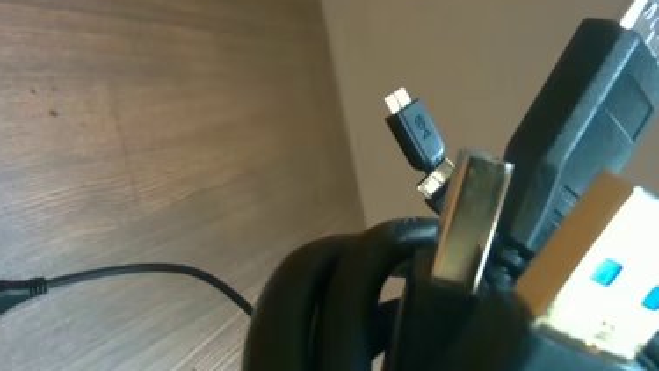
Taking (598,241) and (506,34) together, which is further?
(506,34)

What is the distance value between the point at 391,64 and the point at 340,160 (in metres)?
0.157

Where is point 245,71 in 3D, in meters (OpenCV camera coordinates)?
(-0.085, -0.117, 0.622)

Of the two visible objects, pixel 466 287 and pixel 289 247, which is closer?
pixel 466 287

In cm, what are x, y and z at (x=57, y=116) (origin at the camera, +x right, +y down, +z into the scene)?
(-17.2, -4.2, 39.5)

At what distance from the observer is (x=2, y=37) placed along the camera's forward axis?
368 mm

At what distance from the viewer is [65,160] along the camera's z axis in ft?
1.292

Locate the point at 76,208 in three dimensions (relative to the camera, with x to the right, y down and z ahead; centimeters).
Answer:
(-16.3, 1.6, 39.6)

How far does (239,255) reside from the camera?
22.13 inches

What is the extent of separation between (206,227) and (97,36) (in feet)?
0.566

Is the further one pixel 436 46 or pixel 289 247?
pixel 436 46

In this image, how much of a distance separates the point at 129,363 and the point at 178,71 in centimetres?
24.6

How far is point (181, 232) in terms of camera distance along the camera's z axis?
48.8cm

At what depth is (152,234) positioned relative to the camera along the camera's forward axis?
455mm

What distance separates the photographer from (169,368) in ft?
1.472

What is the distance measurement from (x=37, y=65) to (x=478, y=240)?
37.0cm

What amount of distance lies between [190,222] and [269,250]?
132 mm

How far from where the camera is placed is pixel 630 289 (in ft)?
0.242

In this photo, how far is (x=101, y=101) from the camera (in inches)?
17.00

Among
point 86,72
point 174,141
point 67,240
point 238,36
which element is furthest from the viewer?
point 238,36

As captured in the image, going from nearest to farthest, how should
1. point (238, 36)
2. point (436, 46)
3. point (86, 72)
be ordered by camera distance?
point (86, 72) < point (238, 36) < point (436, 46)

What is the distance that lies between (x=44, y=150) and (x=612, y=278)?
376 mm

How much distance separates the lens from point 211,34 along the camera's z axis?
576 millimetres
